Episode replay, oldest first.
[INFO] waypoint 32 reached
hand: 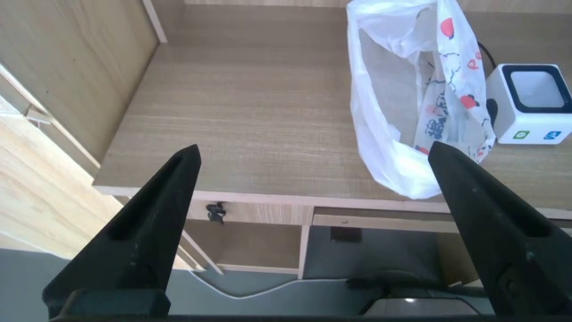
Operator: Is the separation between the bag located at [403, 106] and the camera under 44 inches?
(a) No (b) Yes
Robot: b
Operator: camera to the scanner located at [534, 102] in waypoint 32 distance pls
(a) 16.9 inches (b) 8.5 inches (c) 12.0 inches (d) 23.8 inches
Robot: a
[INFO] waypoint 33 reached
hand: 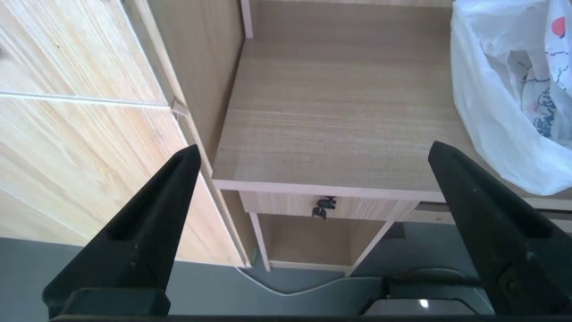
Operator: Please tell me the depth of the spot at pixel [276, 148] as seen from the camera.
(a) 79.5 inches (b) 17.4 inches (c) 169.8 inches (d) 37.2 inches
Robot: b
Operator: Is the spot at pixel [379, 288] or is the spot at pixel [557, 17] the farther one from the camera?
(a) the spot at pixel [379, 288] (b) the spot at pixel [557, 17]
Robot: a
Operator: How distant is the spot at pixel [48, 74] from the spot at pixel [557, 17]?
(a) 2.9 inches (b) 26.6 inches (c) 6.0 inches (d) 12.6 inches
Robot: b
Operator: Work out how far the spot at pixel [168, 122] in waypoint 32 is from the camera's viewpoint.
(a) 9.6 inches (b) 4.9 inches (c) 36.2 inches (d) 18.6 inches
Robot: d
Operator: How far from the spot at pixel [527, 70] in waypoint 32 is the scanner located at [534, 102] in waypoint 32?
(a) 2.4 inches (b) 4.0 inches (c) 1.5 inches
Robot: a
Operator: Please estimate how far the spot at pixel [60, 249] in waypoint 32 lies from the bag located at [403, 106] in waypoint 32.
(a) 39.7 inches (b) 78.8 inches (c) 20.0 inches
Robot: a
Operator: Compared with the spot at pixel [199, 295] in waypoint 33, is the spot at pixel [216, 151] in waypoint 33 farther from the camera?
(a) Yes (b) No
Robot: b
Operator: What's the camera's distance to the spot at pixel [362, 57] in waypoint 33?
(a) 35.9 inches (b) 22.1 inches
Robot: b
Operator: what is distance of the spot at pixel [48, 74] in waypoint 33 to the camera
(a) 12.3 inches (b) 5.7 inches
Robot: a
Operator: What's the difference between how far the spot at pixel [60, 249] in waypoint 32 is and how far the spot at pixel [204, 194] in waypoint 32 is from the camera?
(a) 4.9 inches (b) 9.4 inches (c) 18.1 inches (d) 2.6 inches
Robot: c
